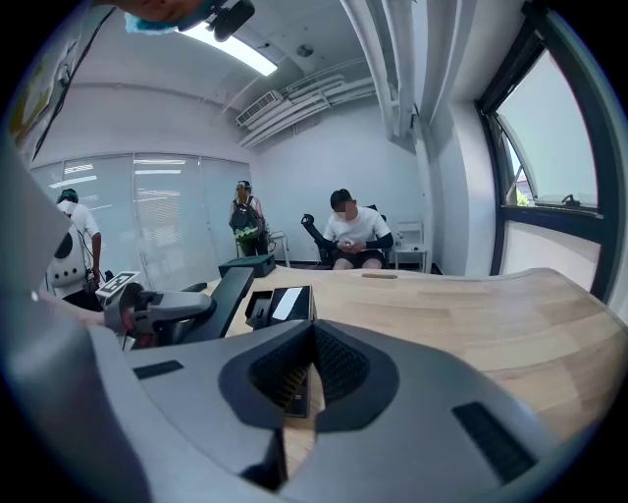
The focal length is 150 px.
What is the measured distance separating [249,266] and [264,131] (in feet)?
9.447

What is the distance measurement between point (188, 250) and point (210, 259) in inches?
16.12

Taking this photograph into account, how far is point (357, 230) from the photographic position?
4.124ft

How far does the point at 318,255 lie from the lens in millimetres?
2776

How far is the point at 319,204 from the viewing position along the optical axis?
2511 millimetres

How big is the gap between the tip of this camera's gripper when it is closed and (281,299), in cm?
13.7

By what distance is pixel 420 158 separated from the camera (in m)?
1.310

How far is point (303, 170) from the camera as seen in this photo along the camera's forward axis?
2486 mm

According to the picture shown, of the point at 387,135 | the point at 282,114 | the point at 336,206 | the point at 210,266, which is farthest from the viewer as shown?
the point at 210,266

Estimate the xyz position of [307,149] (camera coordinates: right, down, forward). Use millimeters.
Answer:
(-127, -1751, 2356)

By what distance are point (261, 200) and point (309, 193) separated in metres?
1.234

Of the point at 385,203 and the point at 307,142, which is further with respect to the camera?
the point at 307,142

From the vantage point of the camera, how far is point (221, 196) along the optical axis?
2395 millimetres

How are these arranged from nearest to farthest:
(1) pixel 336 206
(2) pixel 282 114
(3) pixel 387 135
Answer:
(1) pixel 336 206 → (3) pixel 387 135 → (2) pixel 282 114

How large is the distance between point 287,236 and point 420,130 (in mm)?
2735

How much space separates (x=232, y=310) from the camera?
0.519 feet

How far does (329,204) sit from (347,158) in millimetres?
801

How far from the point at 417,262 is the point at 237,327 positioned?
2.364 meters

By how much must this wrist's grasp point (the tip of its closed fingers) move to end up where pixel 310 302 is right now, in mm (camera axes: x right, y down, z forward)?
(1, 29, 112)

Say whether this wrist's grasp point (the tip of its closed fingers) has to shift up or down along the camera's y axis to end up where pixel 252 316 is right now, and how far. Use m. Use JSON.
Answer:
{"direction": "down", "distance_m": 0.064}

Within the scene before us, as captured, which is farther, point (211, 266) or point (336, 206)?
point (211, 266)

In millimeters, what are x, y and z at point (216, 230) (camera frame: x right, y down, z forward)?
(-1757, -320, 2360)

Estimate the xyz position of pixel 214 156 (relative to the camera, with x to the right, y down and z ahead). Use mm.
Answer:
(-1840, -1680, 2161)

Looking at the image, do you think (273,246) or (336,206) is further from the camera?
(273,246)

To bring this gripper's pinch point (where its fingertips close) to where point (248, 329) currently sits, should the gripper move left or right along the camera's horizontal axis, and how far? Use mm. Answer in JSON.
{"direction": "left", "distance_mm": 134}

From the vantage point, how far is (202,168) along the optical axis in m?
2.034

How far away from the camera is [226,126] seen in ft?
7.340
